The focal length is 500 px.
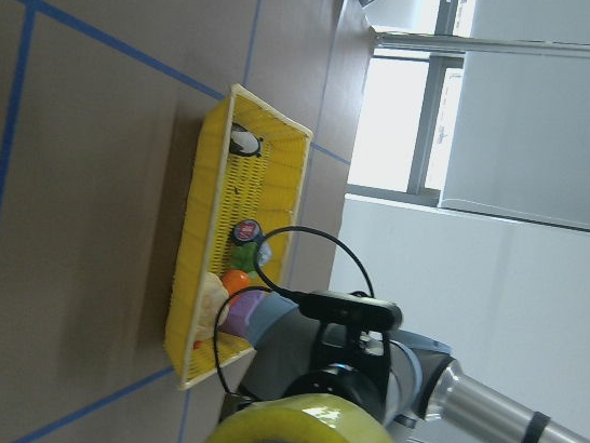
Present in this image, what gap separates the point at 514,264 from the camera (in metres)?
2.245

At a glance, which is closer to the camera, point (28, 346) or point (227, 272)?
point (28, 346)

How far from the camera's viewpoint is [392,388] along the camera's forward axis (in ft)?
1.519

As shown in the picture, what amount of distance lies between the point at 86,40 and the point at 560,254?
2210mm

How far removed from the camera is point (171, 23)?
1.902ft

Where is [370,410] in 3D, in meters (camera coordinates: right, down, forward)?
(0.058, 0.145, 0.386)

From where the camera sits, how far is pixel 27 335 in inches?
18.34

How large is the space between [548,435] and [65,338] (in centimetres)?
54.3

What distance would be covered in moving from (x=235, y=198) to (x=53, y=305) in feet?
1.190

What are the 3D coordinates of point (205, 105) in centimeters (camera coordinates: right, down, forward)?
(-12.1, -15.8, 68.3)

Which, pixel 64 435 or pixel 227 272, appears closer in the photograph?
pixel 64 435

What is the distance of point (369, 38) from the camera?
1.445m

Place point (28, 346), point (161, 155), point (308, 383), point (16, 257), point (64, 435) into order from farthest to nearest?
1. point (161, 155)
2. point (64, 435)
3. point (28, 346)
4. point (16, 257)
5. point (308, 383)

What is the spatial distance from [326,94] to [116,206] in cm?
73.4

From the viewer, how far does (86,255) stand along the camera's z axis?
1.706 feet

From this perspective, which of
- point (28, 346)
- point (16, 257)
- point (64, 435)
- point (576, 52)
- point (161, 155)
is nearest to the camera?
point (16, 257)

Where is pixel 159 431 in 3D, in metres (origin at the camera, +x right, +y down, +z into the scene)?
(-0.194, 0.301, 0.729)

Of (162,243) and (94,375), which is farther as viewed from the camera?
(162,243)

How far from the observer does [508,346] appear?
2.266 m

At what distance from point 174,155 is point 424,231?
1.912 m

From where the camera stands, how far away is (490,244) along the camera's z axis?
2.280 meters

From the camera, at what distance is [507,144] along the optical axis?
2297 mm

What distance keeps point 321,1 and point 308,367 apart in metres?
0.830
